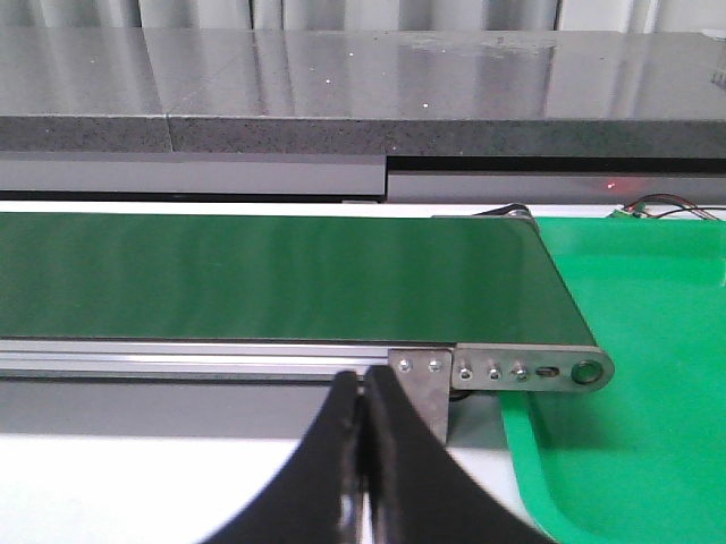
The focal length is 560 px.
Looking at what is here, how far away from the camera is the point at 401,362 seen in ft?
0.958

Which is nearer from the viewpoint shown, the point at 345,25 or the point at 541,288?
the point at 541,288

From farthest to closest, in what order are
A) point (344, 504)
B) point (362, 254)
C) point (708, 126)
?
point (708, 126), point (362, 254), point (344, 504)

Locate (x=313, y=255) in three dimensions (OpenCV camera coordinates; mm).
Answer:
(-30, -2, 369)

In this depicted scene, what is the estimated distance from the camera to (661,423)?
1.082 ft

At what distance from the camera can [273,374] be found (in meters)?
0.301

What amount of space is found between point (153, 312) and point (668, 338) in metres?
0.346

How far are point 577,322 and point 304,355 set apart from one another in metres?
0.149

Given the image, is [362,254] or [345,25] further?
[345,25]

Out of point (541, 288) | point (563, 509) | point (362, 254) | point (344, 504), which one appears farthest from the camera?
point (362, 254)

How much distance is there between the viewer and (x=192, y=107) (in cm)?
58.1

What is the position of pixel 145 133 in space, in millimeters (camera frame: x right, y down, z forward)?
(-213, -125, 560)

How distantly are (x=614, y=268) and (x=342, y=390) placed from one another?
440mm

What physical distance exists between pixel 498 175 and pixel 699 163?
210 millimetres

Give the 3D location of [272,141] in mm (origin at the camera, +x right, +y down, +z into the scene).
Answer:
(-88, -119, 565)

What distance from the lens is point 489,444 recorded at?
32.1cm

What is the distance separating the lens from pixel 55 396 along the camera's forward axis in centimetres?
35.4

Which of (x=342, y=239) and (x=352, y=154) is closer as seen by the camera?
(x=342, y=239)

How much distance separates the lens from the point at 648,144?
1.846 feet

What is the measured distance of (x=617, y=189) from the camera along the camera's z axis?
60.1 centimetres

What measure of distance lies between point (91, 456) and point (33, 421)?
52 millimetres

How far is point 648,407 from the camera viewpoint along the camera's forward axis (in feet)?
1.118

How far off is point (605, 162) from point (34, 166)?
0.598 metres
